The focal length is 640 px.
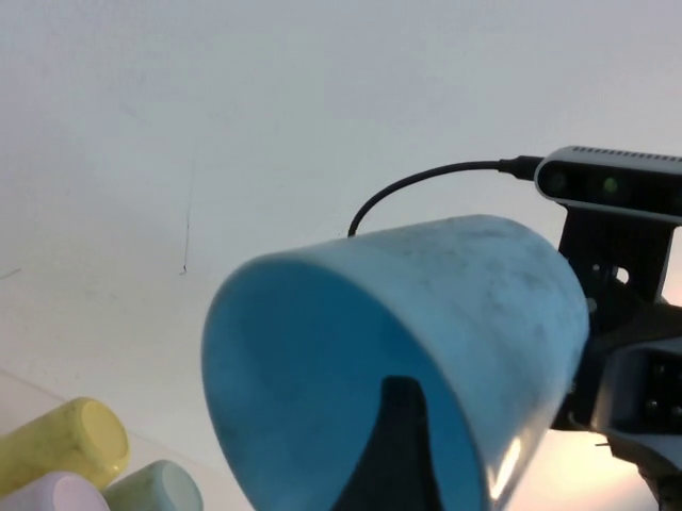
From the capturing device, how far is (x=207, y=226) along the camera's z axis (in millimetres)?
651

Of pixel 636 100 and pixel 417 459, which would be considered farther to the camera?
pixel 636 100

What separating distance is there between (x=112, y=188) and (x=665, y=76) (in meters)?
0.56

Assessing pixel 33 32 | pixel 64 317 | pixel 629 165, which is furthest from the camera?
pixel 64 317

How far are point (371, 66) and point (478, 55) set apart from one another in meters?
0.10

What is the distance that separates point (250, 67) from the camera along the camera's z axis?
0.59 metres

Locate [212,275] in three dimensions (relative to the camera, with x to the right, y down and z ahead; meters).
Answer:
(-0.131, 0.012, 0.676)

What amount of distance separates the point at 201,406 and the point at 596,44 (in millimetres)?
570

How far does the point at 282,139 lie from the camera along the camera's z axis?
0.62m

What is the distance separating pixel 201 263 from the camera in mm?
668

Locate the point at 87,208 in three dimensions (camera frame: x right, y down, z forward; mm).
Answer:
(-240, -54, 625)

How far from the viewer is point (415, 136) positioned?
645 millimetres

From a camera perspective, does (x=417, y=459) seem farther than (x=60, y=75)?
No

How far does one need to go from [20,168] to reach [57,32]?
0.13 meters

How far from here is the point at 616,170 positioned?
0.27 metres

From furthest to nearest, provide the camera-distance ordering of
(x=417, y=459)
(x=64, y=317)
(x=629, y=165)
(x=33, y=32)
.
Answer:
(x=64, y=317)
(x=33, y=32)
(x=629, y=165)
(x=417, y=459)

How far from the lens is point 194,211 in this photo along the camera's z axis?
64.2 cm

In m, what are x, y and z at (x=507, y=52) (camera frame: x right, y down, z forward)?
(0.164, -0.204, 0.622)

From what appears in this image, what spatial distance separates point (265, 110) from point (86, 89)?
0.16 meters

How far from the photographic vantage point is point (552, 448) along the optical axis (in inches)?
36.51

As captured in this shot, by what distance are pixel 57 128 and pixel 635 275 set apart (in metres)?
0.51

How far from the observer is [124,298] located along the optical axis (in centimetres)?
67.2
